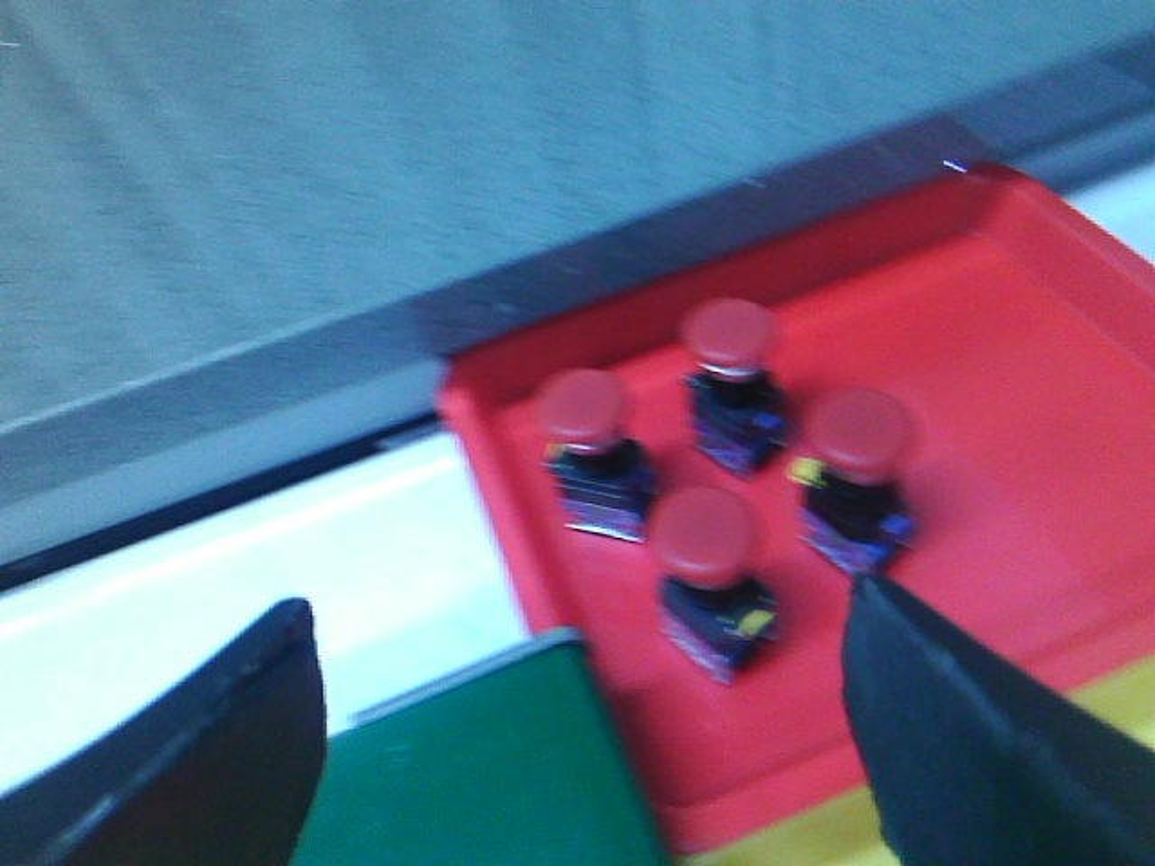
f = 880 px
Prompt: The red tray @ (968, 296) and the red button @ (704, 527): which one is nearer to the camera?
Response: the red button

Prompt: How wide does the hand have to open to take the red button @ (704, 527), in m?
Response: 0.04m

